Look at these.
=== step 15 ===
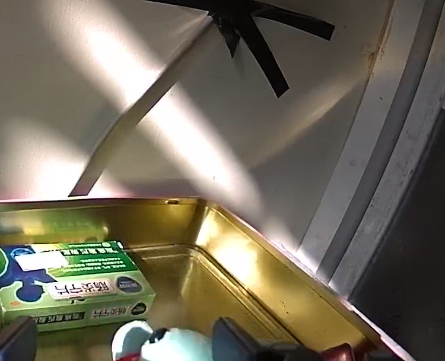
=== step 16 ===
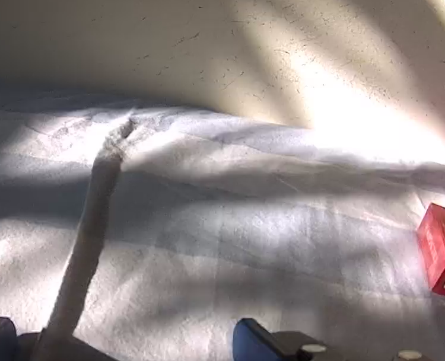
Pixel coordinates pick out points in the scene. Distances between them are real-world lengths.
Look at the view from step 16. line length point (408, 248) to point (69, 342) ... 19.6 cm
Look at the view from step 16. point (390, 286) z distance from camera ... 21.6 cm
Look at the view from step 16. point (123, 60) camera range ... 34.6 cm
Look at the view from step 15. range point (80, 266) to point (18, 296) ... 6.8 cm
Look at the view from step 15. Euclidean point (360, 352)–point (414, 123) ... 34.2 cm
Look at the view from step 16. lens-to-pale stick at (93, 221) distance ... 21.3 cm
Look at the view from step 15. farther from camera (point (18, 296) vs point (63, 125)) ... point (63, 125)
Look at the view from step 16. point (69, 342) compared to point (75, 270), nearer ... point (69, 342)
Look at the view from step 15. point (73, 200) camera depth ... 36.4 cm
